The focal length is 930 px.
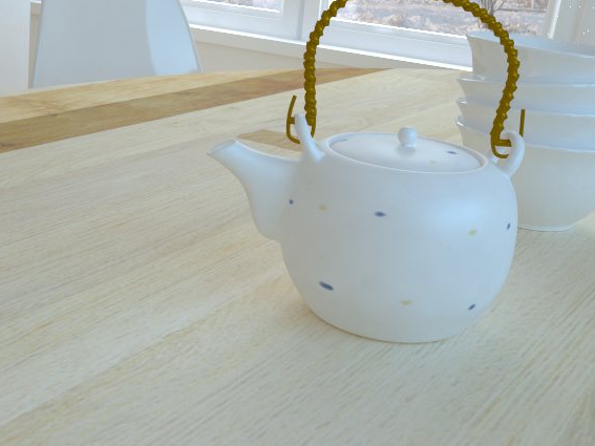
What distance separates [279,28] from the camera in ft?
11.5

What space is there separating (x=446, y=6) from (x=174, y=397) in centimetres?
292

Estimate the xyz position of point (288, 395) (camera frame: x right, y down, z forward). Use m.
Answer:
(-0.01, 0.09, 0.50)

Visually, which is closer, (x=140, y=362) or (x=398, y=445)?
(x=398, y=445)

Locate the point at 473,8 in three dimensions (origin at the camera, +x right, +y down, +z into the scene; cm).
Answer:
(11, -13, 56)

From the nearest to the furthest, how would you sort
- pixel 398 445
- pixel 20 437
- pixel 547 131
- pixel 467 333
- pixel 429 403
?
pixel 20 437 < pixel 398 445 < pixel 429 403 < pixel 467 333 < pixel 547 131

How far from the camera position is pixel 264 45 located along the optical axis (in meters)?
3.44

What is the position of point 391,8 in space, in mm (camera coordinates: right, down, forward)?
(340, -769, 3315)

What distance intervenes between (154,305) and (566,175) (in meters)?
0.38

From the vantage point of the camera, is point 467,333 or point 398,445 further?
point 467,333

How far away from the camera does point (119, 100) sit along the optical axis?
1.19 metres

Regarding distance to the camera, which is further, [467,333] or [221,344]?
[467,333]

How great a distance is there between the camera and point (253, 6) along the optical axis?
3588mm

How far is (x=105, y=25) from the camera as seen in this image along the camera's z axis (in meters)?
1.82

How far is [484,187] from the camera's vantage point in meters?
0.55

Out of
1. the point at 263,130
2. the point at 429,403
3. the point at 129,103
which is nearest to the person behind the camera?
the point at 429,403

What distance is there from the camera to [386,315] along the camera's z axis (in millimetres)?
548

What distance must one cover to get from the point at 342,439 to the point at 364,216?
13 centimetres

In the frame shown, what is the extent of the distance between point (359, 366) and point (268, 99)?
31.5 inches

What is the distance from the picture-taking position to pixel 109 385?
0.49 meters

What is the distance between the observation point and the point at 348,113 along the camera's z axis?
49.0 inches

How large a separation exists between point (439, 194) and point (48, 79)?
4.39ft

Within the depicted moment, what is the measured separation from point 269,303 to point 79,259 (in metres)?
0.14
